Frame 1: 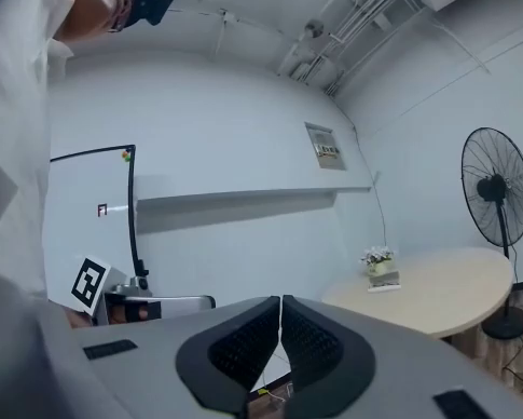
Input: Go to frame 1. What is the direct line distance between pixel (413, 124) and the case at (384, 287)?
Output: 1.83 m
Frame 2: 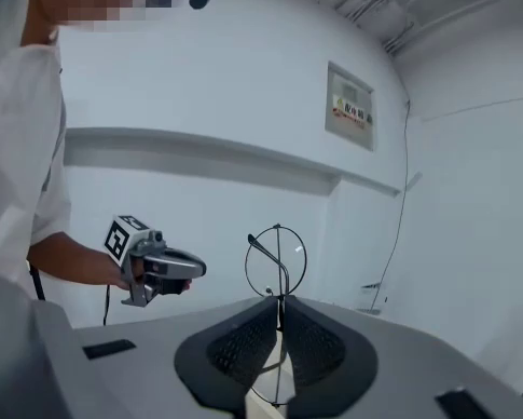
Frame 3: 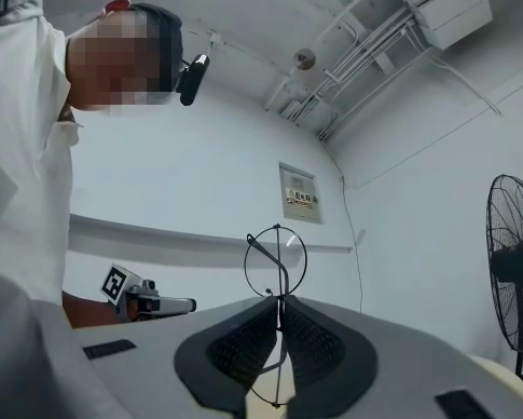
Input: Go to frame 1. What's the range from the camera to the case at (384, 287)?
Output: 0.60 m
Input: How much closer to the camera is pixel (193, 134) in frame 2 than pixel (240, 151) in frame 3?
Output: 0.61 m
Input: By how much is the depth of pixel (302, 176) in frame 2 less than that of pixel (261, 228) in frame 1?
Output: 0.21 m
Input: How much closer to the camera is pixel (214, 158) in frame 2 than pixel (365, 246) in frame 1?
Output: 0.63 m
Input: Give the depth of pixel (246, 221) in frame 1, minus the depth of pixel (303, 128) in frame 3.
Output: -0.86 m
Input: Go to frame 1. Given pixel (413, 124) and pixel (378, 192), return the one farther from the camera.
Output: pixel (378, 192)
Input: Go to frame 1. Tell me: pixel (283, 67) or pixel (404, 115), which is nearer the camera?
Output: pixel (404, 115)
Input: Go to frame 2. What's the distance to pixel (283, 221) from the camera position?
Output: 0.96 m
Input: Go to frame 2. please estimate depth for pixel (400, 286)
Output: 1.00 m
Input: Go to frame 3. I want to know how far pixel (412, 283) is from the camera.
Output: 0.95 m
